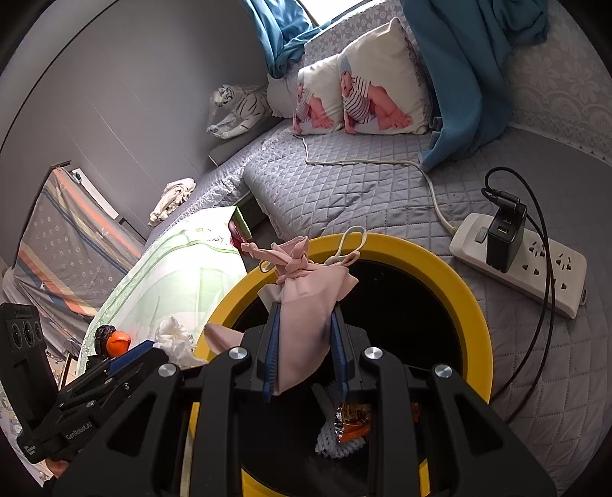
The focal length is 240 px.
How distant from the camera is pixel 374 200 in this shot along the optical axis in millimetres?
440

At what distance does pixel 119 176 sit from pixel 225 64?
4.986ft

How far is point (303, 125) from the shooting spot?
1030 millimetres

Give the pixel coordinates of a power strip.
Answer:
(542, 268)

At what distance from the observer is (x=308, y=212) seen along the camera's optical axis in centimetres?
53.6

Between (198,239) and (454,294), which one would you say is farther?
(198,239)

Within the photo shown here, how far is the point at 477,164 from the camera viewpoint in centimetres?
35.5

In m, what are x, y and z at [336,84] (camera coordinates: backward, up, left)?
(-0.812, 0.691, -0.126)

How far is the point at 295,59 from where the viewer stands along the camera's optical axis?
1.159 metres

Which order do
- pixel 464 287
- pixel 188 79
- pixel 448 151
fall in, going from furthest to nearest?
1. pixel 188 79
2. pixel 448 151
3. pixel 464 287

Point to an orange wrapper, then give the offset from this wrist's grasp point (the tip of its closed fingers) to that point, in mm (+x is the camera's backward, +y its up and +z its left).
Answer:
(354, 420), offset (-115, -191, -62)

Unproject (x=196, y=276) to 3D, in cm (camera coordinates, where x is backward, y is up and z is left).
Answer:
(-38.9, -5.1, 19.7)

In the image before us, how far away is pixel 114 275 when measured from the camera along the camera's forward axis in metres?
1.613

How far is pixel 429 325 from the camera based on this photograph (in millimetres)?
187

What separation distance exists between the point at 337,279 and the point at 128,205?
101.48 inches

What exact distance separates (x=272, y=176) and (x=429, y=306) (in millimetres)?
744

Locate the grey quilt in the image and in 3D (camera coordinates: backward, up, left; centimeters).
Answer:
[344,191], at (-52.0, 13.0, -8.7)

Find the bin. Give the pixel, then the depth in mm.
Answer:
(451,282), 156 mm

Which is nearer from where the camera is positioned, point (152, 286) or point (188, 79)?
point (152, 286)

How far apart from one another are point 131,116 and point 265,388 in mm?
2578

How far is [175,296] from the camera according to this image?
0.335 m

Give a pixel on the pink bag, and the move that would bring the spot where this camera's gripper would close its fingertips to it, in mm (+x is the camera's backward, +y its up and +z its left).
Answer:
(306,305), offset (16, 9, 1)
